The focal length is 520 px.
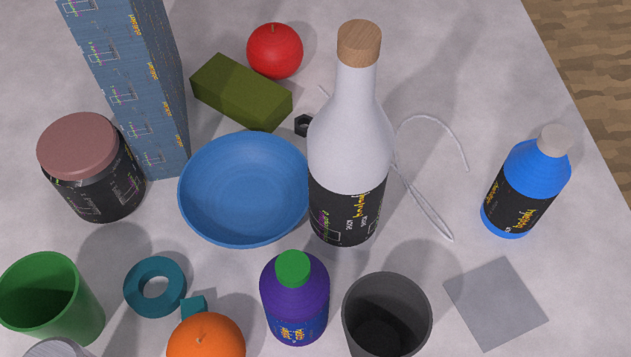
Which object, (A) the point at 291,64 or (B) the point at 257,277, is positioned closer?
(B) the point at 257,277

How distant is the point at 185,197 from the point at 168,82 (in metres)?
0.131

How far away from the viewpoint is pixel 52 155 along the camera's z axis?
53.6cm

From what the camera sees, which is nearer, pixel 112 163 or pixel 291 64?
pixel 112 163

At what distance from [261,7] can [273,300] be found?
0.520 meters

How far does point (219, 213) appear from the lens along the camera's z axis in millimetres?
618

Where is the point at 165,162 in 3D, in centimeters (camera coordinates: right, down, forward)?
(-17.8, -1.9, 62.0)

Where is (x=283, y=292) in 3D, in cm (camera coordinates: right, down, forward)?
(-2.7, 9.8, 45.0)

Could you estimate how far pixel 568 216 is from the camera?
618 millimetres

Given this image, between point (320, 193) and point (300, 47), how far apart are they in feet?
0.951

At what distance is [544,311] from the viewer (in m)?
0.558

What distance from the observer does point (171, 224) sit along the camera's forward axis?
615 mm

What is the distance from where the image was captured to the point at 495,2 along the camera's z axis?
81.9 centimetres

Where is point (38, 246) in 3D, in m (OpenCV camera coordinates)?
(-0.318, 0.078, 0.601)

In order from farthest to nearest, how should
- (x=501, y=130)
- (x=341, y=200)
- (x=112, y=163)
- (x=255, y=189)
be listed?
(x=501, y=130), (x=255, y=189), (x=112, y=163), (x=341, y=200)

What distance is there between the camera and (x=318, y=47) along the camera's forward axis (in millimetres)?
769

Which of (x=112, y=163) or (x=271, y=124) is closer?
(x=112, y=163)

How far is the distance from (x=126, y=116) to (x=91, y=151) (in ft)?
0.166

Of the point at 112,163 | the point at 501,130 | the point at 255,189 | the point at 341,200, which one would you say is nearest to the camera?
the point at 341,200

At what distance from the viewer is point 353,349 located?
462 mm

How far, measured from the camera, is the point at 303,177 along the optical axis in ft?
2.036

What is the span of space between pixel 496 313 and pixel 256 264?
0.869 feet

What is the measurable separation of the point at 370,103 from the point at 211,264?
291 millimetres
